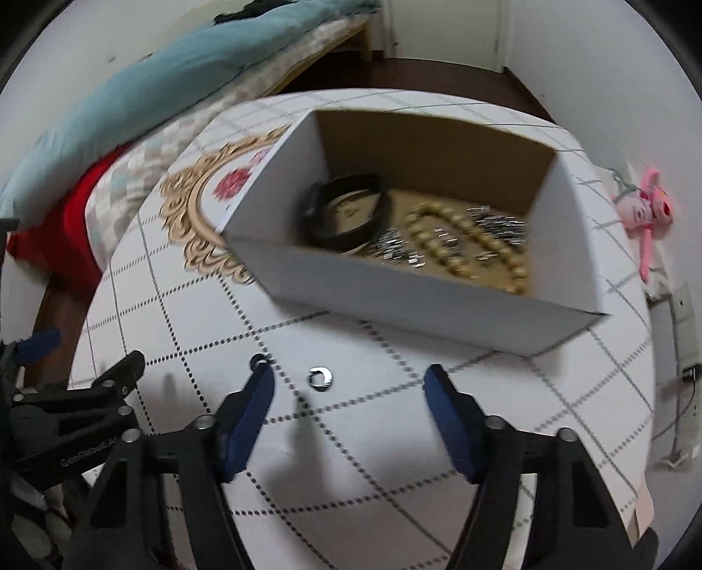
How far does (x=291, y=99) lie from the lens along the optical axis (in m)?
0.313

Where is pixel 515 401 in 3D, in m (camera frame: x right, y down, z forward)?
(0.098, 0.061, 0.128)

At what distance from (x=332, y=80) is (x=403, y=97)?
4.882ft

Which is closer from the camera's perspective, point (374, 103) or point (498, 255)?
point (498, 255)

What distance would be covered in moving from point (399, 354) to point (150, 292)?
0.703ft

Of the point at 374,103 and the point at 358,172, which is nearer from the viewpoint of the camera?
the point at 358,172

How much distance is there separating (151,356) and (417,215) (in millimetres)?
231

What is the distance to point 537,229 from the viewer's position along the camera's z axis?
155mm

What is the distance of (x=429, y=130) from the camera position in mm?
147

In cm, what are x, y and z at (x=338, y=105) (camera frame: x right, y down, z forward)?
(-1.3, -24.6, 28.4)

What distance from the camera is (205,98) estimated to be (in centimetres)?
36.4

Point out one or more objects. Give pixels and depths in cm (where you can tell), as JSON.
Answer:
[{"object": "pink plush toy", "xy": [650, 211]}, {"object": "dark bangle", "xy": [347, 211]}, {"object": "gold bead necklace", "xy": [478, 246]}, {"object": "white cardboard box", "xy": [395, 285], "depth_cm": 10.8}]

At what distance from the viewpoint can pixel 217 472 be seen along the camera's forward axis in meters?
0.058

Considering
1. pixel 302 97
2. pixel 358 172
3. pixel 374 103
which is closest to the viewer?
pixel 358 172

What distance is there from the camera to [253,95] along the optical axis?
43.5 centimetres

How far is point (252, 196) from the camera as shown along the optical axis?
125mm

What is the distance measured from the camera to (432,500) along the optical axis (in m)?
0.112

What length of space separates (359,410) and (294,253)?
0.297ft
